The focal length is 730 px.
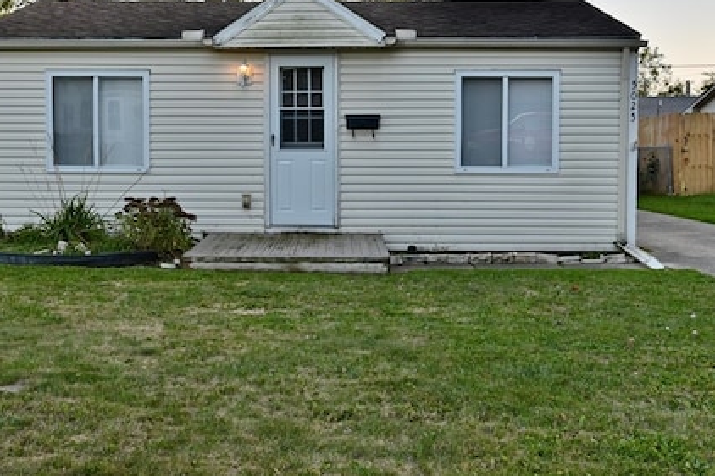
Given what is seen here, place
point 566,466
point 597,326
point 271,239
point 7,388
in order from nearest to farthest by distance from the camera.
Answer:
point 566,466
point 7,388
point 597,326
point 271,239

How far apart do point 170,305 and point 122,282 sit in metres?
1.28

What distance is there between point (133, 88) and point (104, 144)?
796 mm

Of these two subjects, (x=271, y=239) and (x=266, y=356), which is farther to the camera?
(x=271, y=239)

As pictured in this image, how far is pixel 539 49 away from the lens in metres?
8.77

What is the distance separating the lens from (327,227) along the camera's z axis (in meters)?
9.14

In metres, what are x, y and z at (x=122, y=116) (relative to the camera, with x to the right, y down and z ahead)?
(-2.97, -1.54, 9.05)

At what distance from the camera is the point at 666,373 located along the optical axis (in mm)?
4256

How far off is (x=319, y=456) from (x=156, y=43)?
692cm

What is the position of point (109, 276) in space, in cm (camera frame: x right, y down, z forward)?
(-247, 39, 722)

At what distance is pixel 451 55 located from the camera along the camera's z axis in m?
8.82

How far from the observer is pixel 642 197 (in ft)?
58.3

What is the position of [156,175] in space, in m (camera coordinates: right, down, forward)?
(-2.53, -0.79, 9.07)

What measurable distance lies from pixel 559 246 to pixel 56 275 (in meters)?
5.79

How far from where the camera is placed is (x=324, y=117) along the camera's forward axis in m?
9.00

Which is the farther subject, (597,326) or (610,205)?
(610,205)

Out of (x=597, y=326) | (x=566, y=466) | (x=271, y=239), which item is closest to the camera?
(x=566, y=466)

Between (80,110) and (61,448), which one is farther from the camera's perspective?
(80,110)

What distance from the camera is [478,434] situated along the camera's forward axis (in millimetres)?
3307

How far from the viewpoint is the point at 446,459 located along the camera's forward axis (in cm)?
305

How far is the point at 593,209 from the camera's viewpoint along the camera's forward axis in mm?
9033

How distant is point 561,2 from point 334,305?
6.42m

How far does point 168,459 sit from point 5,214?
7.21 metres
